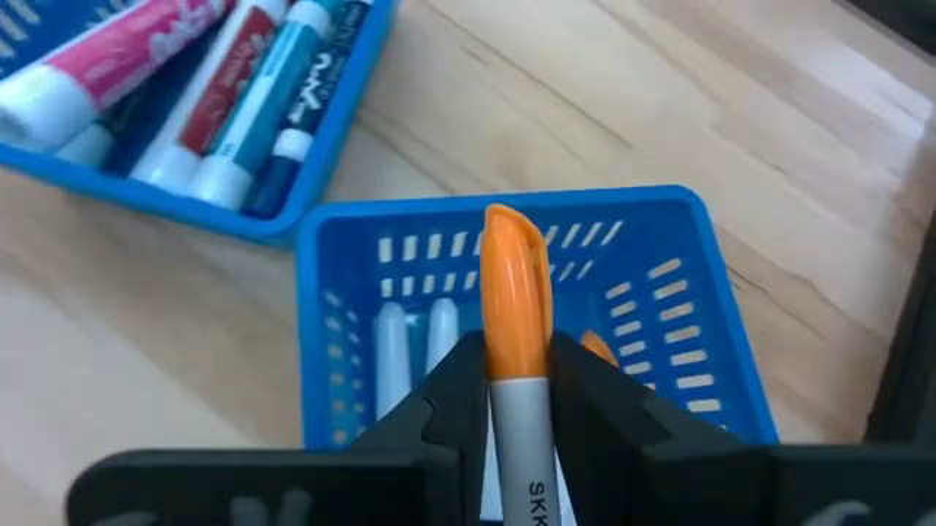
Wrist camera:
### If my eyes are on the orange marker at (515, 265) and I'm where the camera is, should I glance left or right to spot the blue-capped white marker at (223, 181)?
left

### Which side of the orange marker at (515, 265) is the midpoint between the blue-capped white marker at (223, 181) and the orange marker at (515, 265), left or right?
left

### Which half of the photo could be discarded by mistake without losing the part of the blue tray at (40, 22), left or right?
right

